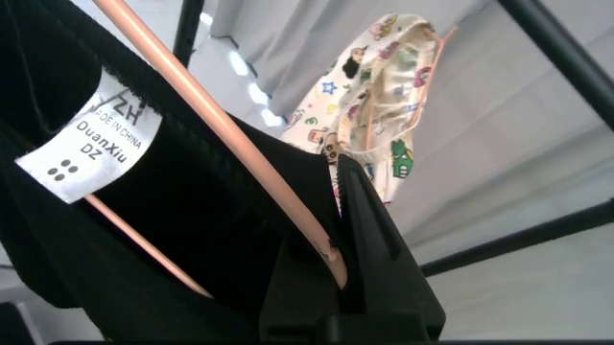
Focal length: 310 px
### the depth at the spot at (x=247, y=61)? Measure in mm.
Close to 1695 millimeters.

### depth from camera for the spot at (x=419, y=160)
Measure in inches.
I'd estimate 42.4 inches.

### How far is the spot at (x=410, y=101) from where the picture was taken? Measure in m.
0.405 meters or so.

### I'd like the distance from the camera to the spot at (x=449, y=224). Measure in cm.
Looks like 105.6 centimeters.

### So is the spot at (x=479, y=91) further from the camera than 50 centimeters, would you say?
yes

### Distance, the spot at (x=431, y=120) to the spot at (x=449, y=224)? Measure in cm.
roughly 36.3 centimeters

